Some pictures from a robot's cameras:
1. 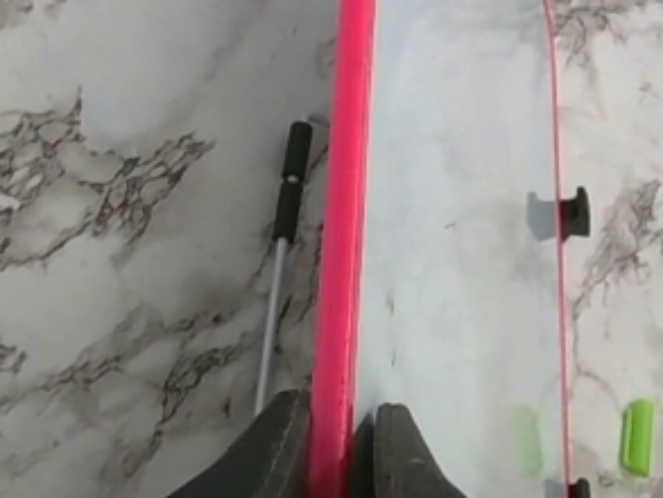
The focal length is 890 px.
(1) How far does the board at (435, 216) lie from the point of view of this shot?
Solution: 198 millimetres
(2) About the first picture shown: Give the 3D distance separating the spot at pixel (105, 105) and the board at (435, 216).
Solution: 207 millimetres
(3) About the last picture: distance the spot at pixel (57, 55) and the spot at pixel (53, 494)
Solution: 170 millimetres
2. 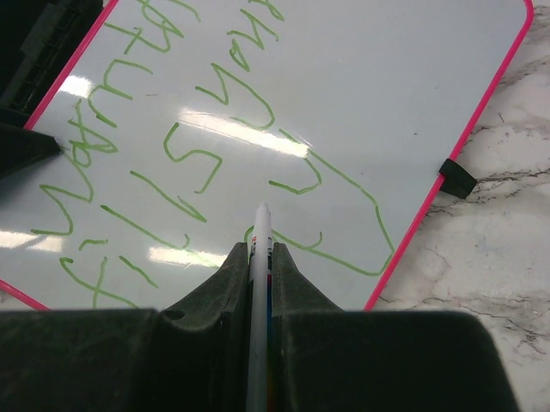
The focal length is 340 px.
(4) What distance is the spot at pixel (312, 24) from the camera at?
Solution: 269 millimetres
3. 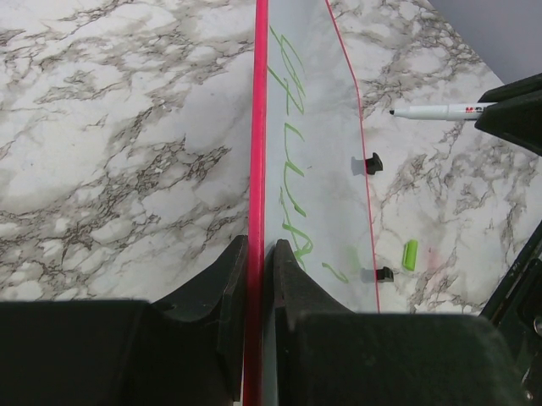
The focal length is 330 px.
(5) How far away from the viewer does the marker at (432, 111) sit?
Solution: 188 millimetres
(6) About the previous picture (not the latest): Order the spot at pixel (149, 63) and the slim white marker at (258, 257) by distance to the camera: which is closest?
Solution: The slim white marker at (258, 257)
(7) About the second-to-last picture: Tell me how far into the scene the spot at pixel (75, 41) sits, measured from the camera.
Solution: 433 millimetres
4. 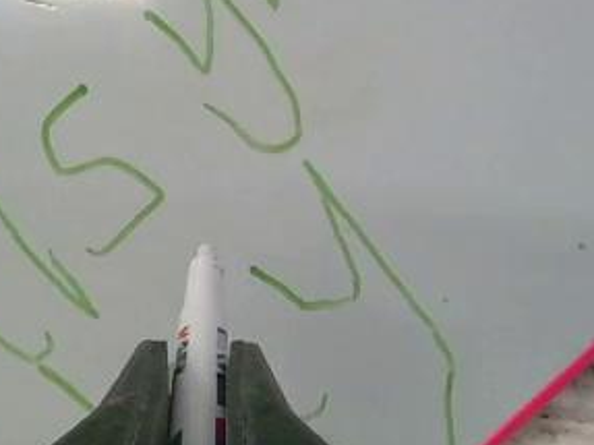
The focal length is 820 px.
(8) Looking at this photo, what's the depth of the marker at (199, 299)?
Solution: 163 millimetres
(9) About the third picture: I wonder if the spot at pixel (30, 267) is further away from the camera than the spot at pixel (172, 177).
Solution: Nope
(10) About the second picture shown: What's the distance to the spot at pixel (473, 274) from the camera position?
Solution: 261 millimetres
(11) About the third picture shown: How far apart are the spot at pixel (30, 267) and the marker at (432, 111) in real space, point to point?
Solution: 360 millimetres
